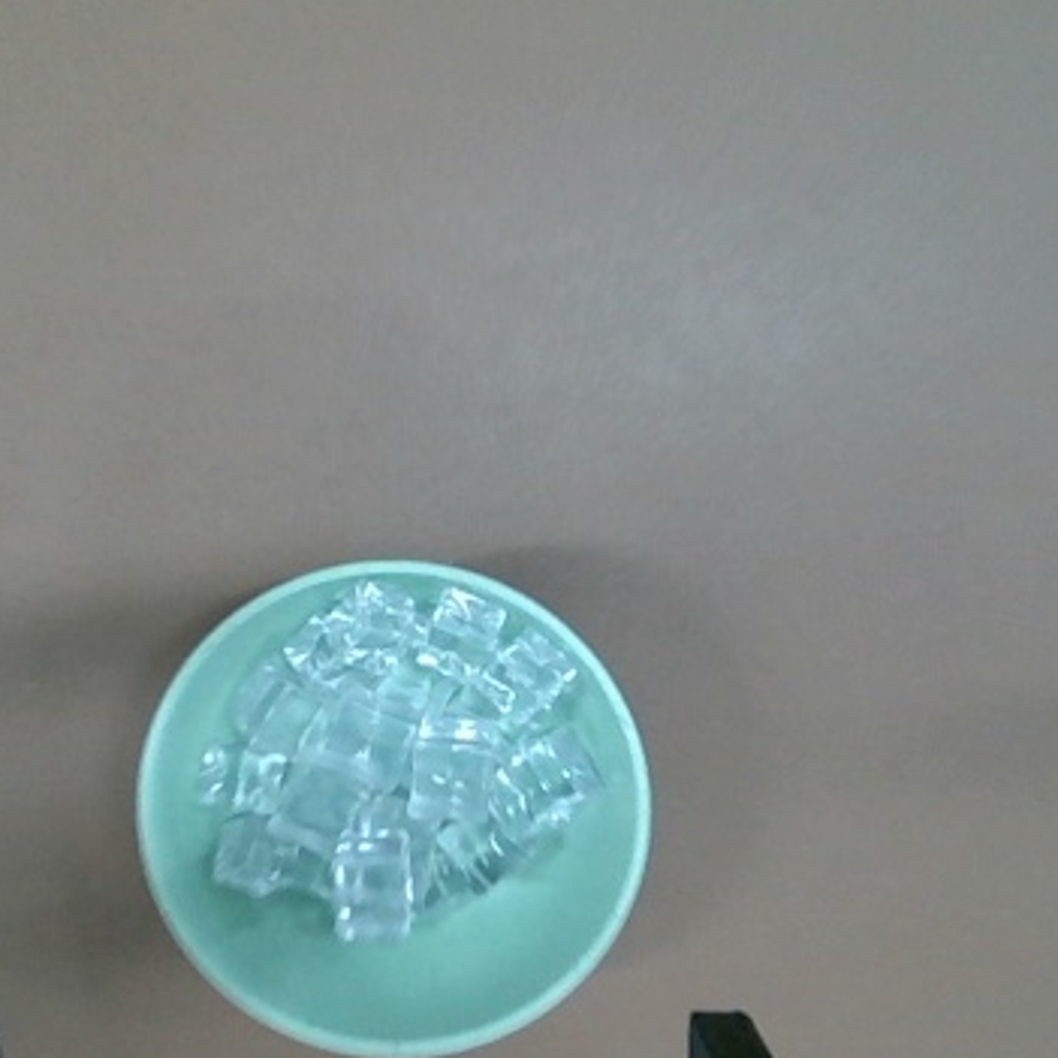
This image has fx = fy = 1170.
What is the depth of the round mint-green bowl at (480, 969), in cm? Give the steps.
Actual size ~ 13.4 cm
Opposite edges: (140, 809), (649, 809)
Size in the image = 649 - 140 = 509 px
Distance from the camera = focal length * actual size / size in the image = 1170 * 13.4 / 509 = 30.8 cm
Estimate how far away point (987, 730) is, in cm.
35.3
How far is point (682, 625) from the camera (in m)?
0.352
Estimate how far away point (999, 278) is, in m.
0.337
